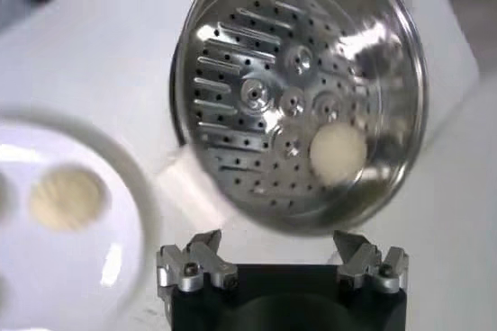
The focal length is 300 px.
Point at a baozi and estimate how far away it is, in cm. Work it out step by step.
Pixel: (338, 151)
Endpoints: (330, 124), (346, 182)
Span in the image = sqrt((346 - 330)^2 + (182 - 124)^2) = 60 px
Real span ≈ 8.0 cm
Distance = focal length * real span / span in the image = 300 * 8.0 / 60 = 40.0 cm
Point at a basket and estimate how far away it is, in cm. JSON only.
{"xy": [244, 53], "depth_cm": 34.7}
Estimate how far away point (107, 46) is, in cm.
41.9
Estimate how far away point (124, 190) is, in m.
0.412
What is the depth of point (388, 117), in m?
0.397
